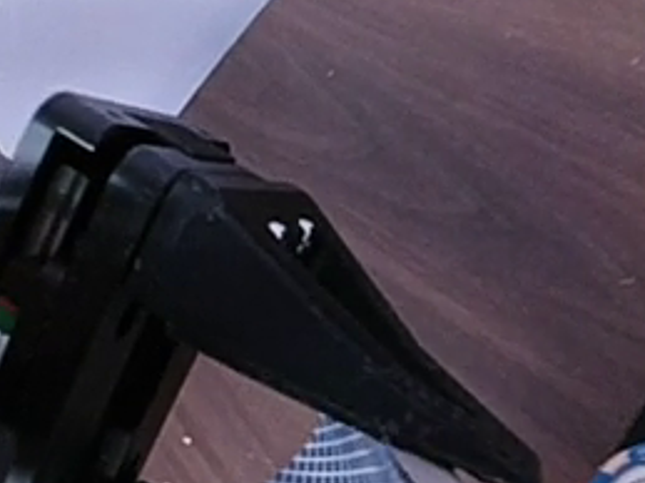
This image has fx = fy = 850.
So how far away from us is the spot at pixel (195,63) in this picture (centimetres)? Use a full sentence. The spot at pixel (195,63) appears at a camera distance of 54 centimetres.
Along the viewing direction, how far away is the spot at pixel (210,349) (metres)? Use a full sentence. The depth of the spot at pixel (210,349) is 0.13 metres.
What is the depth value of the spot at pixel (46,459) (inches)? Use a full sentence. Relative to the camera, the spot at pixel (46,459) sits at a depth of 5 inches.
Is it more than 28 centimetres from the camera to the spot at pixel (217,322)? no
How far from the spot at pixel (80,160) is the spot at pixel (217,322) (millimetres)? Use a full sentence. The Euclidean distance from the spot at pixel (217,322) to the spot at pixel (80,160) measures 34 millimetres.
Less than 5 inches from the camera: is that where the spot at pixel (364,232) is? no
